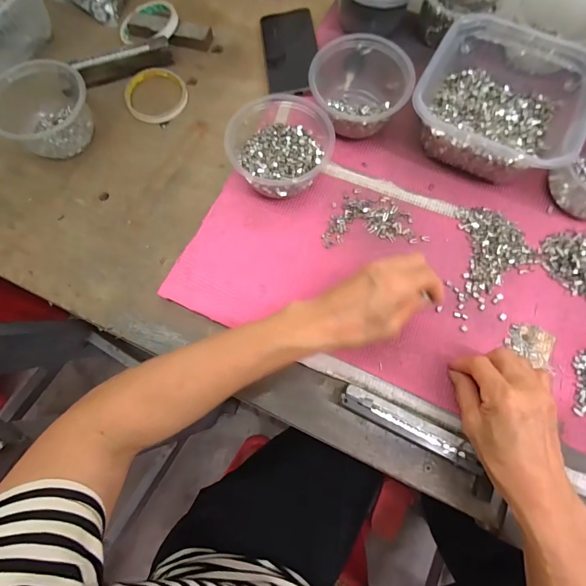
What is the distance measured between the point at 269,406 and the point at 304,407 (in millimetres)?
36

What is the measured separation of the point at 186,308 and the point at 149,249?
0.301ft

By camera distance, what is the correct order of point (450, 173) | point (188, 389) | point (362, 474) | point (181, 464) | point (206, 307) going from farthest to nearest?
point (181, 464)
point (362, 474)
point (450, 173)
point (206, 307)
point (188, 389)

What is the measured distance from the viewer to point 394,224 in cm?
41.3

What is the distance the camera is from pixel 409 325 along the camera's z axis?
1.244 ft

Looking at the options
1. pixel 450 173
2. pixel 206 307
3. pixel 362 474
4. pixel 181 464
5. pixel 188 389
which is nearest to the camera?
pixel 188 389

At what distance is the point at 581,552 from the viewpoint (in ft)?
0.840

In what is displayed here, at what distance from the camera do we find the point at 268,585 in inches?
15.20

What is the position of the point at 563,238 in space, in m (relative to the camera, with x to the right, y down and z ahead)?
(0.299, -0.061, 0.399)

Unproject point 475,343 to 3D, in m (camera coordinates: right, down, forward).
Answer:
(0.188, 0.052, 0.372)

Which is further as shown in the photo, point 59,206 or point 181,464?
point 181,464

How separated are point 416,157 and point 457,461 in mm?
341

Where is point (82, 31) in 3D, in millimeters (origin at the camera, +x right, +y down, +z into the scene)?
(-312, -388, 534)

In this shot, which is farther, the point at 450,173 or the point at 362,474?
the point at 362,474

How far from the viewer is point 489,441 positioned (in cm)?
28.6

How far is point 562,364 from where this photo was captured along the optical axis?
0.365 meters

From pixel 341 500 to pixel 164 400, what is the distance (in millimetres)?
371

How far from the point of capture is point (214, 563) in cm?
41.1

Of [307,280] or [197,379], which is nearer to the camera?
[197,379]

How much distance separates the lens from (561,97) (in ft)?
1.383

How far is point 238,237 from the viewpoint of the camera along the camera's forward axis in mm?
412

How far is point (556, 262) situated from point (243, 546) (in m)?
0.509

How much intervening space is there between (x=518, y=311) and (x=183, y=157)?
0.435 meters
